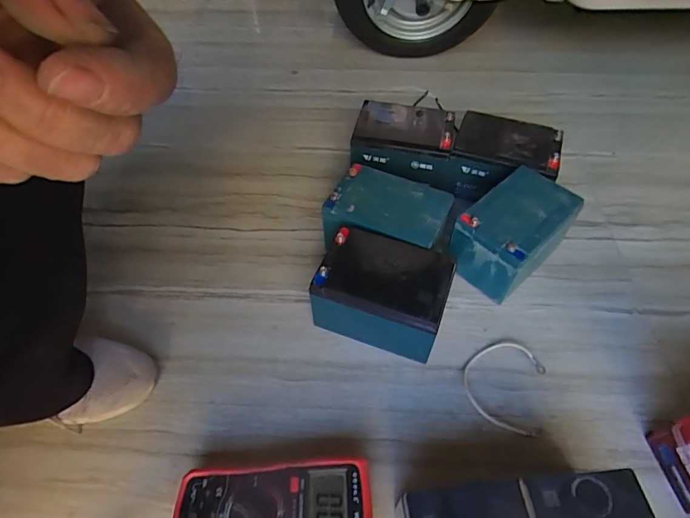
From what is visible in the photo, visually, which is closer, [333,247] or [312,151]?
[333,247]

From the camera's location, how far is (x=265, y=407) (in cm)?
48.2

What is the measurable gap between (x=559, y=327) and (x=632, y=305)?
11.2 cm

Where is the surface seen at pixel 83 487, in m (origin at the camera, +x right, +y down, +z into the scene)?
(-0.269, 0.235, 0.441)

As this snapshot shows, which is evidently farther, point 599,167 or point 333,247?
point 599,167

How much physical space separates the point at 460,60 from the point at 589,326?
621mm

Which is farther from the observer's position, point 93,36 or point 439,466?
point 439,466

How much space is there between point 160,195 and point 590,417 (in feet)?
2.18

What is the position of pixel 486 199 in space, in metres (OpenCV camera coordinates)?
(0.179, -0.075, 0.541)

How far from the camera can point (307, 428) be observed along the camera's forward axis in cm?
47.1

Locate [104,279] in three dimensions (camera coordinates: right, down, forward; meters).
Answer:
(-0.334, 0.028, 0.596)

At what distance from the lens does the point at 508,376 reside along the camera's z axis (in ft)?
1.66

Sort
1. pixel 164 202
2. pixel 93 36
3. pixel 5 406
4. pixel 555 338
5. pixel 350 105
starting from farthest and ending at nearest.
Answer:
pixel 350 105 → pixel 164 202 → pixel 555 338 → pixel 5 406 → pixel 93 36

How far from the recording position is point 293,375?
0.51 meters

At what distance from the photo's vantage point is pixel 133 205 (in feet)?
2.20

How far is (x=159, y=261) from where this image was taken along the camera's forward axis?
1.987ft

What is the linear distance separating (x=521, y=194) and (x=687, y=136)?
1.644 feet

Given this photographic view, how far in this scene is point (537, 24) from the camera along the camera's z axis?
2.930 feet

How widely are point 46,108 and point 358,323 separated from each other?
0.41 meters

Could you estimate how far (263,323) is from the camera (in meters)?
0.55

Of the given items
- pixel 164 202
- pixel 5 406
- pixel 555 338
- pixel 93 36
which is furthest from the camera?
pixel 164 202

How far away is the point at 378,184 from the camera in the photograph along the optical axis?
1.831 feet

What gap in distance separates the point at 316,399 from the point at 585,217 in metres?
0.49
